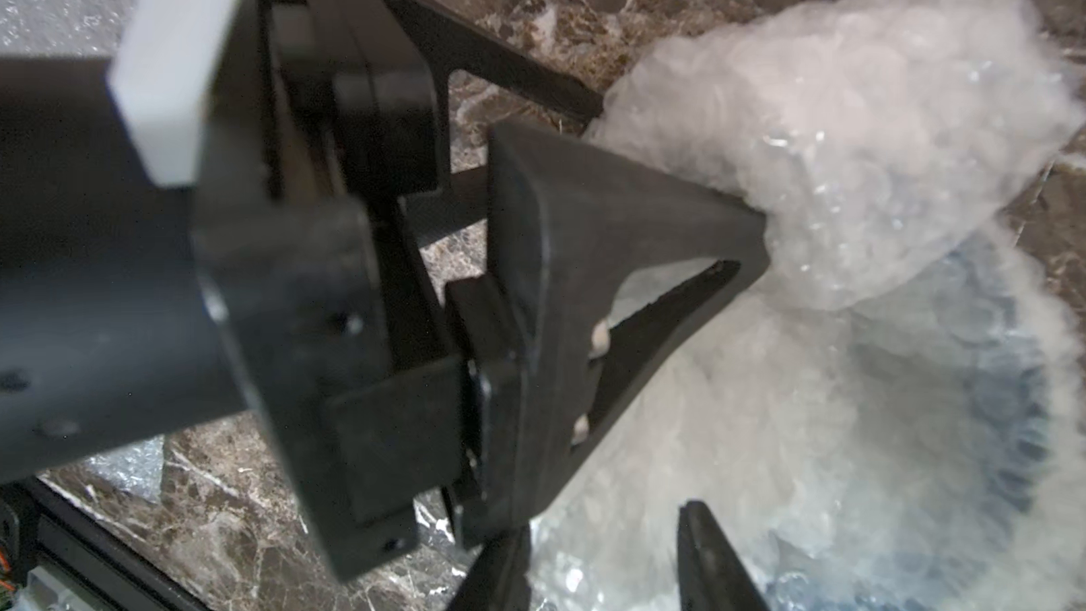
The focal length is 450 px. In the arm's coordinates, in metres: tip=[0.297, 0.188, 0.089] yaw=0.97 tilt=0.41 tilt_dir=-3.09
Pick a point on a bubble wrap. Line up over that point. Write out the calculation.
Bubble wrap: pixel (835, 163)
Where the gripper would land: (659, 384)
Offset right in the image ≈ 0.042 m
Offset up in the image ≈ 0.071 m
Image right, in the arm's axes = (cos(yaw), sin(yaw)) = (cos(0.97), sin(0.97)) = (0.565, 0.825)
Image up, in the arm's axes = (-sin(yaw), cos(yaw)) = (-0.825, 0.565)
Move = offset right · image right + offset up · image up = 0.042 · (0.565, 0.825) + 0.071 · (-0.825, 0.565) = (-0.035, 0.075) m
Target = tip + move = (0.297, 0.188) + (-0.035, 0.075) = (0.262, 0.263) m
Distance to move = √((-0.035)² + 0.075²) = 0.083 m
Lined up already (within 0.02 m)? 0.083 ≥ 0.02, so no
